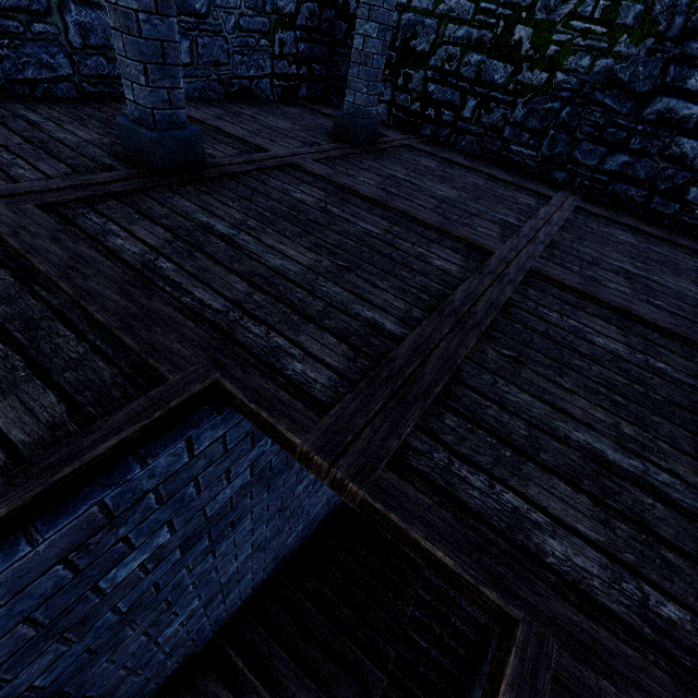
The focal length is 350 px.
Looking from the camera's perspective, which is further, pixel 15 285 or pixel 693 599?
pixel 15 285

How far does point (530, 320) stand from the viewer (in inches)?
104

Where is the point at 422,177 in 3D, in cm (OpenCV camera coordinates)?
(105, -244, 496)

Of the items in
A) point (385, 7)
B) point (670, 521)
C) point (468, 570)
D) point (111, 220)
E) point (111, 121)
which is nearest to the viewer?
point (468, 570)

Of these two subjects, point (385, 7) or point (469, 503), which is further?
point (385, 7)

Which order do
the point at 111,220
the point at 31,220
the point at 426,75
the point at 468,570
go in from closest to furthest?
1. the point at 468,570
2. the point at 31,220
3. the point at 111,220
4. the point at 426,75

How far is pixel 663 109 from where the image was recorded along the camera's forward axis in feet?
16.6

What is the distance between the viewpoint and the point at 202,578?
8.82 ft

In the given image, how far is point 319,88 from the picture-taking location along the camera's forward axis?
7727mm

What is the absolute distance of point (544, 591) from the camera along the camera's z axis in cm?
123

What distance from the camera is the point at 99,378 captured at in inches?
61.6

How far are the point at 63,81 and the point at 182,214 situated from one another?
11.9ft

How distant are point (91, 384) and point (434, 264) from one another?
8.39 ft

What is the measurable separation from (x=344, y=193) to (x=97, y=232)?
2421mm

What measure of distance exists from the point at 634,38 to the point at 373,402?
7015 millimetres

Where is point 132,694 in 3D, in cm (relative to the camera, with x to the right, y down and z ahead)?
(-171, 273, 276)

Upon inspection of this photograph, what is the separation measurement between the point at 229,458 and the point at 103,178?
265 cm

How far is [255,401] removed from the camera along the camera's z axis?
1.59 metres

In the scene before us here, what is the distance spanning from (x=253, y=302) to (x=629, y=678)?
7.38ft

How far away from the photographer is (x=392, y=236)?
329 centimetres

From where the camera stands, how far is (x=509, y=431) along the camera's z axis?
1.79 m

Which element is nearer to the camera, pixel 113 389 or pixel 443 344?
pixel 113 389

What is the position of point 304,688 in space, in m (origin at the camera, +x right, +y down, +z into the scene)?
(-0.50, 3.84, 3.95)
